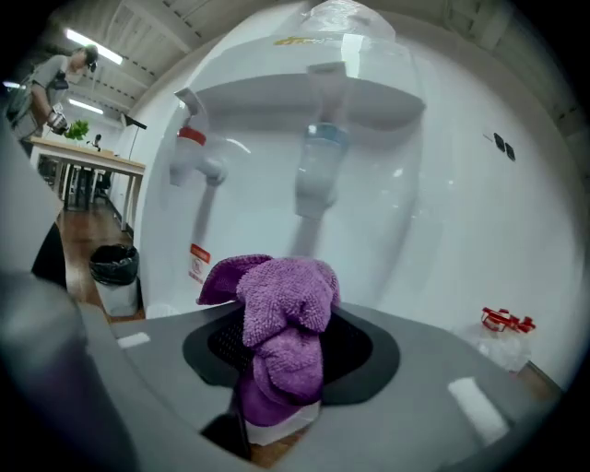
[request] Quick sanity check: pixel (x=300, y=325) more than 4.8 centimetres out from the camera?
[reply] Yes
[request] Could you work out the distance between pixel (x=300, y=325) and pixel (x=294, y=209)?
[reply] 6.9 centimetres
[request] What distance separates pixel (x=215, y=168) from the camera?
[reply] 10.1 centimetres
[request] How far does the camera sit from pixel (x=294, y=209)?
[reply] 9.1 centimetres
